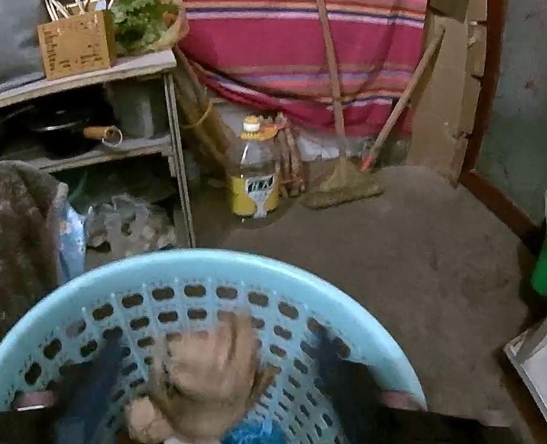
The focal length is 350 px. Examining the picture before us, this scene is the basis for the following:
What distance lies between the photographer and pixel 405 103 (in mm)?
1294

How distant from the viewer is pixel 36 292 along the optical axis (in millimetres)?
249

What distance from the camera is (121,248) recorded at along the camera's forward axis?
0.905m

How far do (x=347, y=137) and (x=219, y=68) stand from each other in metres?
0.558

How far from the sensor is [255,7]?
97.0 centimetres

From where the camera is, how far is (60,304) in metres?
0.191

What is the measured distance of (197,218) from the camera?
1.114m

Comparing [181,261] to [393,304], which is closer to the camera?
[181,261]

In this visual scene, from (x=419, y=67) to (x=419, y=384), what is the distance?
140.2 cm

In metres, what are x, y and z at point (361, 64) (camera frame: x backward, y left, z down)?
(-1.185, -0.344, -0.585)

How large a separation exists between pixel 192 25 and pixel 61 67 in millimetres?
492

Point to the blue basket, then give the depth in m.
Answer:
(80,298), 0.203 m

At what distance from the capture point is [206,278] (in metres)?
0.242

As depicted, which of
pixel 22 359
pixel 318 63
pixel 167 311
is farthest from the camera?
pixel 318 63

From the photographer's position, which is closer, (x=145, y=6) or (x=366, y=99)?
(x=145, y=6)

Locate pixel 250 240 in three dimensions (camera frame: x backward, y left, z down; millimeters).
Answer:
(-1044, 69, 54)

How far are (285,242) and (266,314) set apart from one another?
0.801m

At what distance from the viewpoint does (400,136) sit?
4.656 ft
